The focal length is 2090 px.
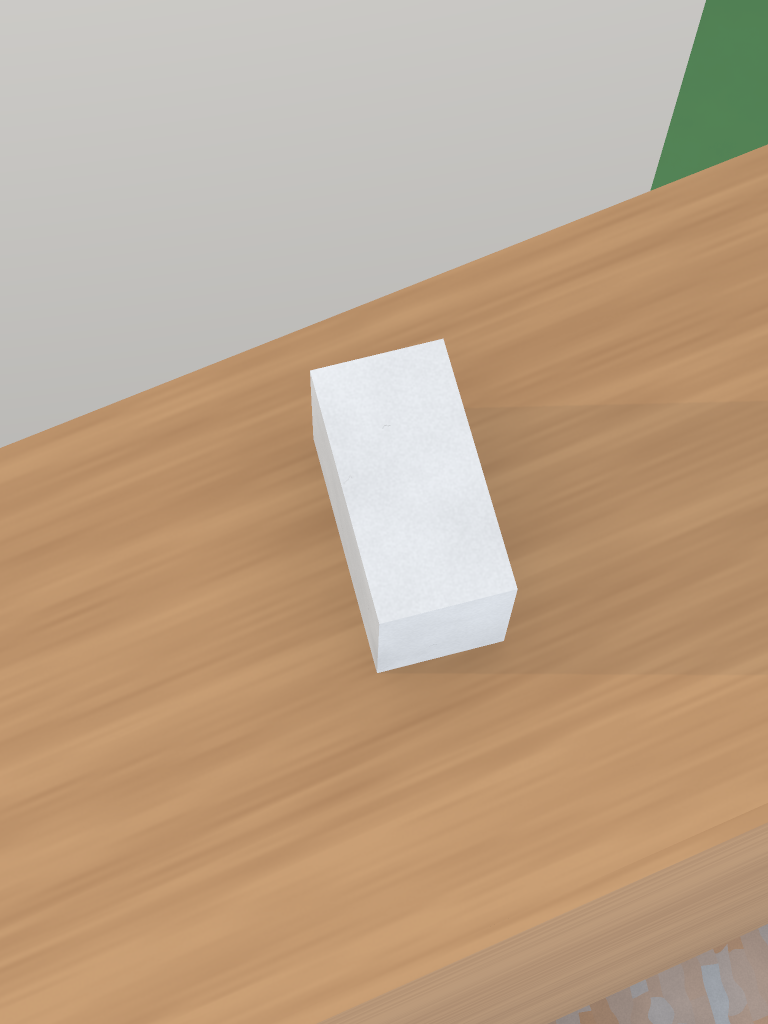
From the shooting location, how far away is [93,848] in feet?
1.55

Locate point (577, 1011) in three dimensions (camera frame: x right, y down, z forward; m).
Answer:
(0.091, 0.234, 0.981)

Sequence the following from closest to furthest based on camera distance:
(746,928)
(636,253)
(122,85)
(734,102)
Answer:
(636,253), (746,928), (122,85), (734,102)

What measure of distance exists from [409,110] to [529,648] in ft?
3.33

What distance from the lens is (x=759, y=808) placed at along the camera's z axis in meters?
0.48

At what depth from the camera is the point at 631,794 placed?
1.569 feet

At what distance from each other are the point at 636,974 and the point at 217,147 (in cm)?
73.9

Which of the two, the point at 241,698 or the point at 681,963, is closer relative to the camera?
the point at 241,698

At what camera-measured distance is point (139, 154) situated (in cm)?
142.6

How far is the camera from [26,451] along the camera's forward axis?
50.2 centimetres

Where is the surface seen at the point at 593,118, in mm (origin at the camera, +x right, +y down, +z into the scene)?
(153, -287, 1527)

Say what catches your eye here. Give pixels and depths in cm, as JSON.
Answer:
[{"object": "block", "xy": [411, 505], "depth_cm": 45.4}]

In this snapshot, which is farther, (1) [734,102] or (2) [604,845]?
(1) [734,102]

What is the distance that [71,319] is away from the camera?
1.65 metres

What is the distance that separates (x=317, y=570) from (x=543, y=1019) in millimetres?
481

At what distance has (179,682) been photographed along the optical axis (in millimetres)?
485

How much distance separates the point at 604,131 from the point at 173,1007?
46.29 inches

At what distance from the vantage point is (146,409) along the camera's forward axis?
0.51 metres
